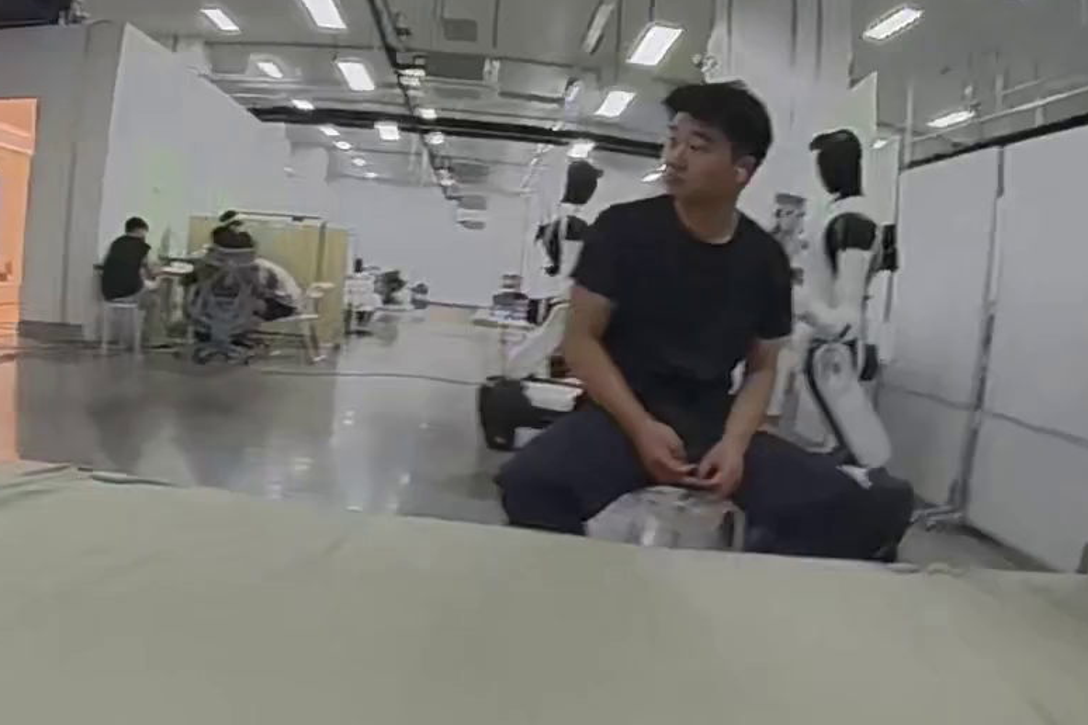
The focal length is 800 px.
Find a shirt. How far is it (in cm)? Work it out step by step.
Position in the image: (692, 302)
Opposite edges: (590, 231), (748, 353)
Apparent span = sqrt((748 - 590)^2 + (353 - 231)^2) = 200 px
Actual span: about 42.7 cm
Distance from the camera = focal length * actual span / apparent span = 800 * 42.7 / 200 = 170.8 cm
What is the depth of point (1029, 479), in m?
2.737
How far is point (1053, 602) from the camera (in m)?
0.970
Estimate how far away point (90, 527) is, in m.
0.962
